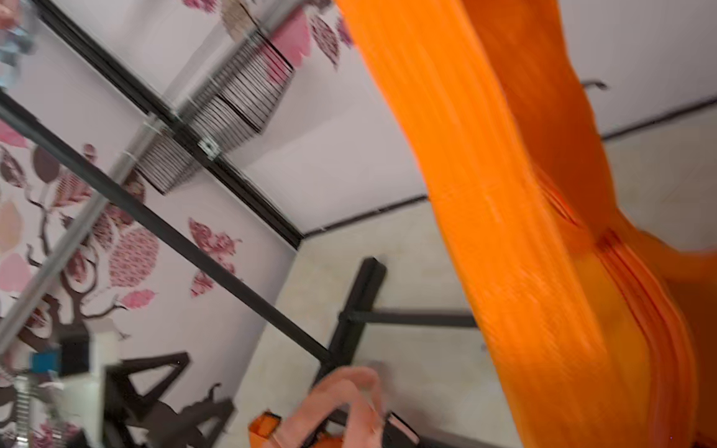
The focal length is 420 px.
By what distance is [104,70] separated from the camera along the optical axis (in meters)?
0.835

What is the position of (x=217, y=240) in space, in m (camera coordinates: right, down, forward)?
(-0.341, 0.037, 0.957)

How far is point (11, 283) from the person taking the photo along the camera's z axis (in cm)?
64.1

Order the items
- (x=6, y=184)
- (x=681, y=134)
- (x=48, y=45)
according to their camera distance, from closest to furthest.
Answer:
(x=681, y=134), (x=6, y=184), (x=48, y=45)

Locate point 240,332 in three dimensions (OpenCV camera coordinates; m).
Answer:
(-0.286, 0.243, 0.950)

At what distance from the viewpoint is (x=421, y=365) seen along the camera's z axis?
59.7 cm

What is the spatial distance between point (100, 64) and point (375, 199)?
64.2 centimetres

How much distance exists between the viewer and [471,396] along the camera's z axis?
0.525 m

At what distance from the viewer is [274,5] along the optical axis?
66.8cm

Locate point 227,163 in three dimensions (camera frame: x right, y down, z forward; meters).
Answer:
(-0.323, -0.137, 0.992)

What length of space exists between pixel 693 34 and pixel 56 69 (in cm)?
102.2

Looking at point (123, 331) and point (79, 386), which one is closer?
point (79, 386)

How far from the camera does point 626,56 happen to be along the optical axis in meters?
0.626

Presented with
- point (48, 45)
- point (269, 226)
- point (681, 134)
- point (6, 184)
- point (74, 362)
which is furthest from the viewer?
point (269, 226)

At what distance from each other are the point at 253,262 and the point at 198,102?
37.5 cm

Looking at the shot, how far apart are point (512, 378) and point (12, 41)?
16.97 inches

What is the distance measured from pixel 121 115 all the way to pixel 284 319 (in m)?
0.589

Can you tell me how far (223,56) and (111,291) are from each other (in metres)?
0.479

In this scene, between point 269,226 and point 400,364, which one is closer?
point 400,364

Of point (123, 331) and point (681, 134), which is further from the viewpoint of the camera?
point (123, 331)

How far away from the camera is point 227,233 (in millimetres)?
982

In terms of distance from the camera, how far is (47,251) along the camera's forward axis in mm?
695

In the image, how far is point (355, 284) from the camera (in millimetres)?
746
